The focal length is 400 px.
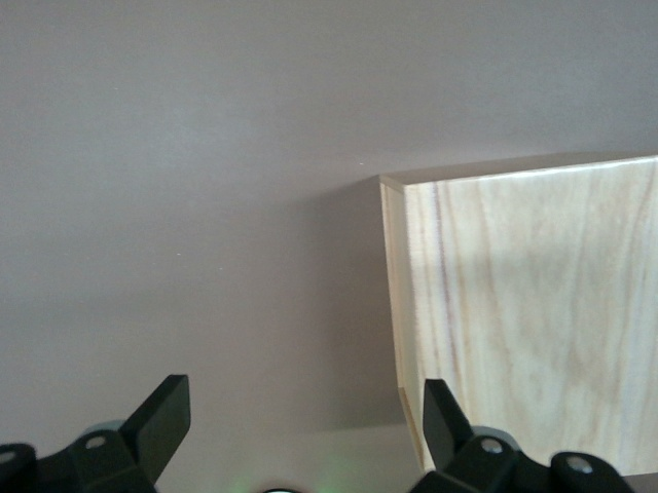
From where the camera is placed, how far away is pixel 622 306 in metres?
0.39

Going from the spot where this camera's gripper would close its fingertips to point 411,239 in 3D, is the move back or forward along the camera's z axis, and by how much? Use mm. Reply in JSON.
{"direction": "forward", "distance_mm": 210}

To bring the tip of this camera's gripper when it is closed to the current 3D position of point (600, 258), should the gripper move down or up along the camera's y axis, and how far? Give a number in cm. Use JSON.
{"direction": "up", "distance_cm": 5.5}

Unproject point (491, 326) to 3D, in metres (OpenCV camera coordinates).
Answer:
(0.159, 0.075, 0.394)

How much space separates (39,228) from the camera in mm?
590

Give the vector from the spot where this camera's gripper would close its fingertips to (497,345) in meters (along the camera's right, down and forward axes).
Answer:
(0.176, 0.033, 0.235)

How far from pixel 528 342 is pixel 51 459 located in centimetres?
40.2

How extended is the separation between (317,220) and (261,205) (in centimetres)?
8.3

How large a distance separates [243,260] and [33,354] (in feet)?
1.25

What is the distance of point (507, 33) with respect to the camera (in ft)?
1.72

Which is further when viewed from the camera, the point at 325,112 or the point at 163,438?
the point at 325,112

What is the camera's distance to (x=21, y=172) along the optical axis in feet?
1.87

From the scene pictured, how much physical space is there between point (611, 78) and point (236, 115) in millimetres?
514

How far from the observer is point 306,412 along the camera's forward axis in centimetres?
65.5

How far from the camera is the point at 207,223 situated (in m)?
0.59

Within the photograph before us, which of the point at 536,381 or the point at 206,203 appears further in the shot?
the point at 206,203

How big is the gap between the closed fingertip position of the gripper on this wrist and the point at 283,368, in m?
0.49

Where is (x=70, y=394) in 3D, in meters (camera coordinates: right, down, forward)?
(-0.432, 0.238, 0.652)

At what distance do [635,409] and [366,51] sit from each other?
1.728 ft

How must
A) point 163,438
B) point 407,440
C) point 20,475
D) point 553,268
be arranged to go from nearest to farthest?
point 20,475 < point 163,438 < point 553,268 < point 407,440

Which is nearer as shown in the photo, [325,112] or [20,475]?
[20,475]

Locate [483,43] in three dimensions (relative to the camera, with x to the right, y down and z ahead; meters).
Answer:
(0.202, -0.277, 0.528)

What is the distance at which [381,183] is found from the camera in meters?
0.57

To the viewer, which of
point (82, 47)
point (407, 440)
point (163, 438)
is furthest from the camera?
point (407, 440)

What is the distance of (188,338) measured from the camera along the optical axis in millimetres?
628

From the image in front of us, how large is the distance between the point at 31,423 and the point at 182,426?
2.377 feet

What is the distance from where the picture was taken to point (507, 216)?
1.210 ft
